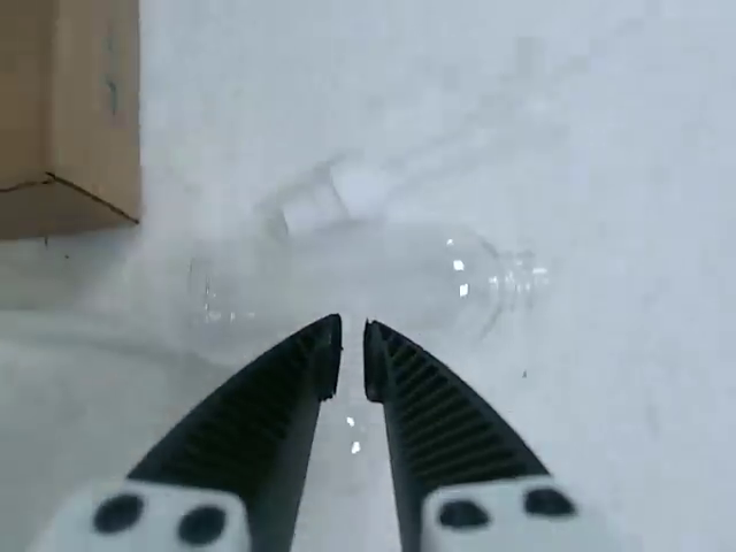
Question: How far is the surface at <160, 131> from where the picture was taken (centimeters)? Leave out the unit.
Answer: 21.7

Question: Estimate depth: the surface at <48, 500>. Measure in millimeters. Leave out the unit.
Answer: 179

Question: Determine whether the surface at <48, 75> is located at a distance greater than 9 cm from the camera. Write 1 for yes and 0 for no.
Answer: 1

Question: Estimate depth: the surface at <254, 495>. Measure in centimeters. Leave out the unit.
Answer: 8.0

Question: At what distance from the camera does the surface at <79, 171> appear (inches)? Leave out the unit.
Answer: 6.3

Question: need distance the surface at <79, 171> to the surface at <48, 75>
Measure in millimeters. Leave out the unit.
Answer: 28

